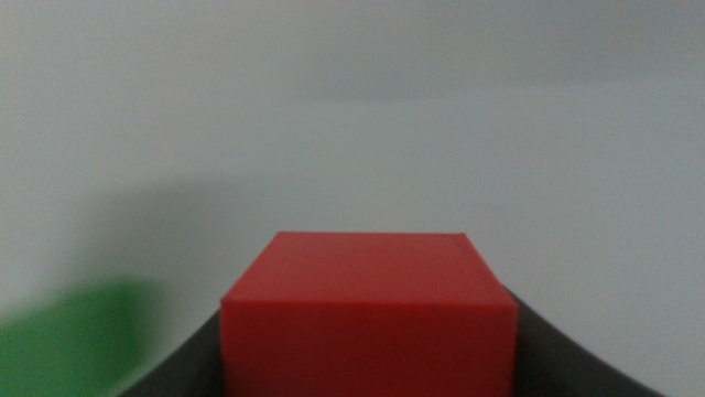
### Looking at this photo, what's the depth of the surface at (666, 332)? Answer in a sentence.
It's roughly 23.1 cm from the lens.

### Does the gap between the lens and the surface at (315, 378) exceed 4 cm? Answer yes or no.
yes

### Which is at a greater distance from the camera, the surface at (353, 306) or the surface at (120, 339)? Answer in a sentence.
I'd go with the surface at (120, 339).

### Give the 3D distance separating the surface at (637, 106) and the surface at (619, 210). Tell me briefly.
~4.7 cm

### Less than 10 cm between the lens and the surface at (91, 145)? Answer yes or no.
no

